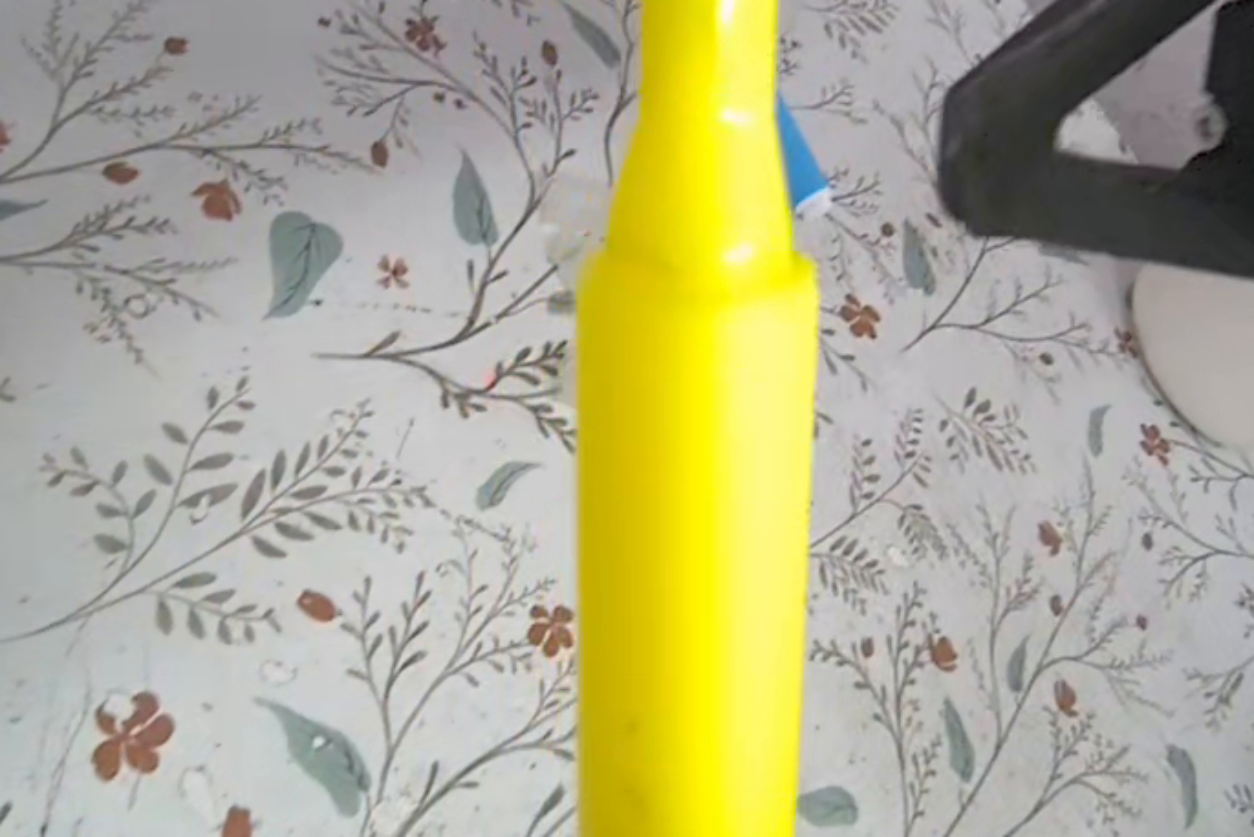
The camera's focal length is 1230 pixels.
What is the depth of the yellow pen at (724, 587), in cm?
7.2
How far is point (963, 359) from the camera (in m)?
0.460
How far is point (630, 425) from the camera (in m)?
0.070
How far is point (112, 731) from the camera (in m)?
0.248
